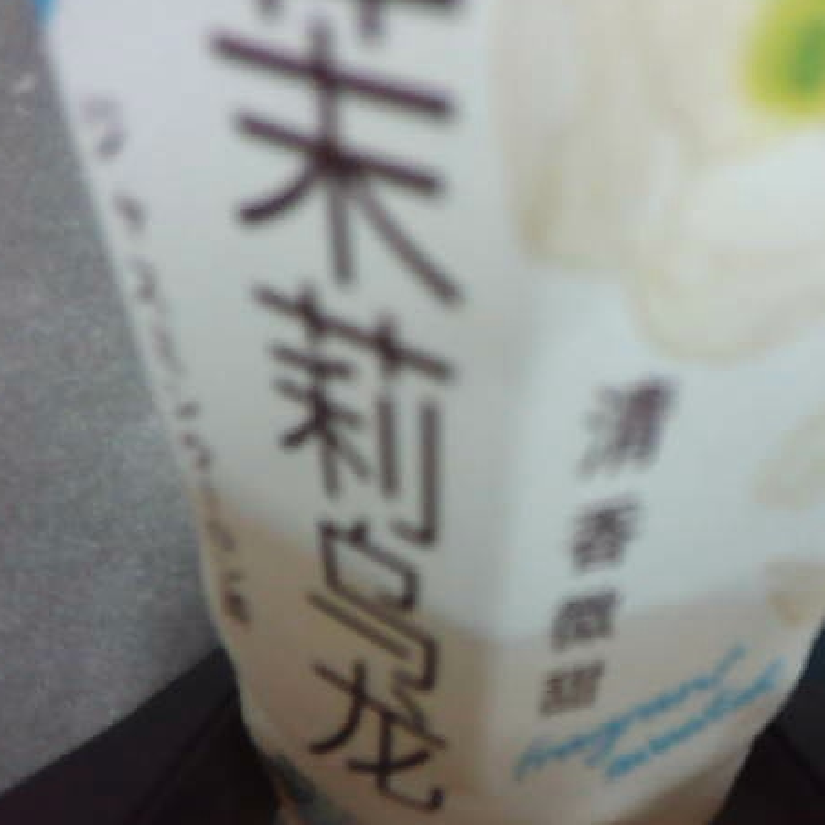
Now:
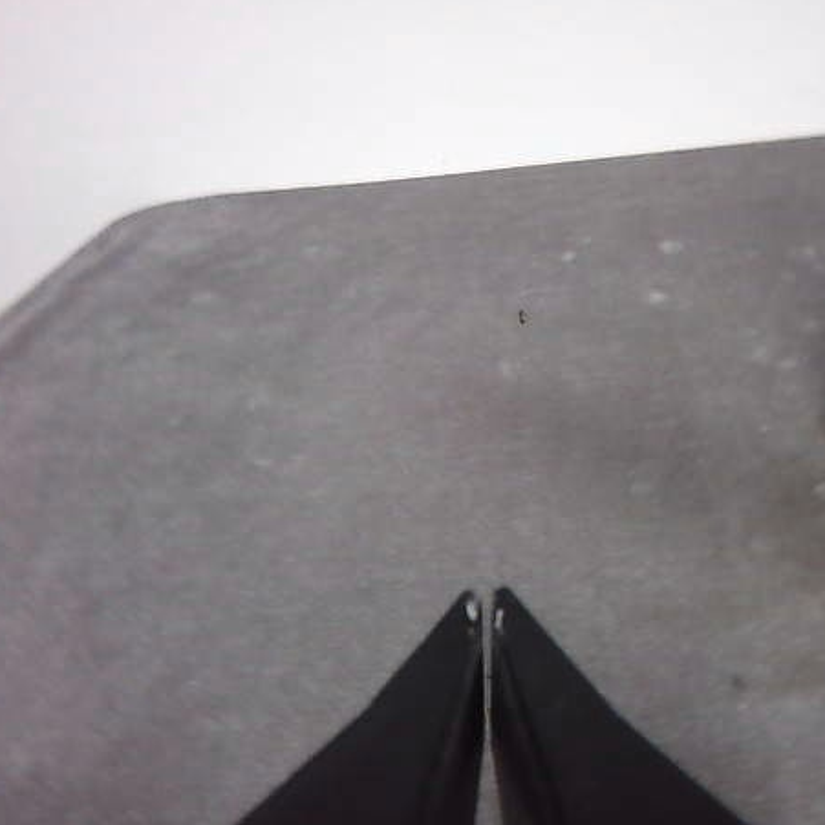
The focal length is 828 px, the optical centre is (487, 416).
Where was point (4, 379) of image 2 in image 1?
out of view
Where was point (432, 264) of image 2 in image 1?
out of view
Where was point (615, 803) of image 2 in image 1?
on the gripper
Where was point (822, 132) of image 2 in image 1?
out of view
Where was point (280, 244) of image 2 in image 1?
out of view
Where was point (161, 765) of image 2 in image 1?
out of view
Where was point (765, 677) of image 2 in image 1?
out of view
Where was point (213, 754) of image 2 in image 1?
out of view
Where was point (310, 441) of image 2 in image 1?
out of view
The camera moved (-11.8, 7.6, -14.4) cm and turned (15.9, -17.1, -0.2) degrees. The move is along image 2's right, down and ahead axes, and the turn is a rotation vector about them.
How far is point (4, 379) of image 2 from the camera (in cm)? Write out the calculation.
Match in image 1: out of view, so can't triangulate
Estimated depth ≈ 46.0 cm
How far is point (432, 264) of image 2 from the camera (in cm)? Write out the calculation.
Match in image 1: out of view, so can't triangulate
Estimated depth ≈ 53.3 cm
